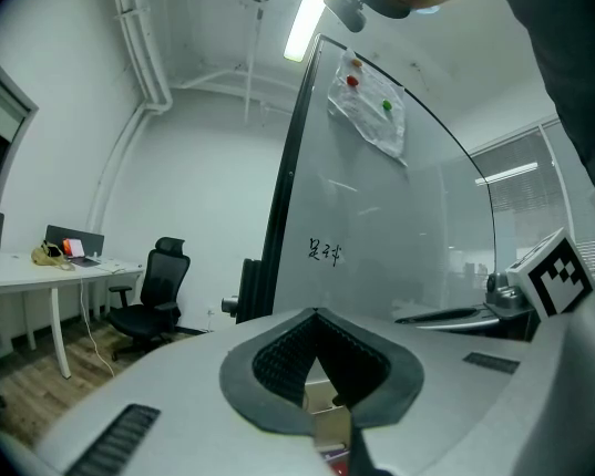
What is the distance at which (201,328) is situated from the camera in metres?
1.84

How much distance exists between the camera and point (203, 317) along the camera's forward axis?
185.6 centimetres

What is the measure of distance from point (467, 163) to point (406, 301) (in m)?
0.73

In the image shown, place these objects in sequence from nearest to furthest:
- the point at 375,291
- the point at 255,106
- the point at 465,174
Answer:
the point at 375,291, the point at 465,174, the point at 255,106

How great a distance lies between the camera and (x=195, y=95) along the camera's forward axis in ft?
6.04

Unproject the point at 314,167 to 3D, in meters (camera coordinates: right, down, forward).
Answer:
(0.022, -0.098, 0.220)

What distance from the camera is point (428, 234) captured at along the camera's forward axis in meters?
0.30

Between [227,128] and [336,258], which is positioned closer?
[336,258]

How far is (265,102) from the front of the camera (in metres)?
2.05

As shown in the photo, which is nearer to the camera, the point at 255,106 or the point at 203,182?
the point at 203,182

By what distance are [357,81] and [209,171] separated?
2.15 m

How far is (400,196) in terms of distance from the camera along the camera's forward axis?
278mm

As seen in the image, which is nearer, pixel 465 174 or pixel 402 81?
pixel 465 174

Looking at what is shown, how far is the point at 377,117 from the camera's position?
27.6 cm

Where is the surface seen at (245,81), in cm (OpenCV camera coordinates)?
(-81.1, -220.3, 179.5)

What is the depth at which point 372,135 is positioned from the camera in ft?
0.87

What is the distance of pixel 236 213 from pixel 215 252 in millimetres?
544

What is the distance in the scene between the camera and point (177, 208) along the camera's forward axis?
180.2 centimetres

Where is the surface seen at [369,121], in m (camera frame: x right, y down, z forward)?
(0.138, -0.232, 0.266)

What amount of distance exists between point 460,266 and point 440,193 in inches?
9.41

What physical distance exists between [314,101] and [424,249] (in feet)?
1.19

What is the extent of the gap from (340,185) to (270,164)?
222.6cm

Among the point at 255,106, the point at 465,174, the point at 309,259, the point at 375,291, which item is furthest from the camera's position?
the point at 255,106
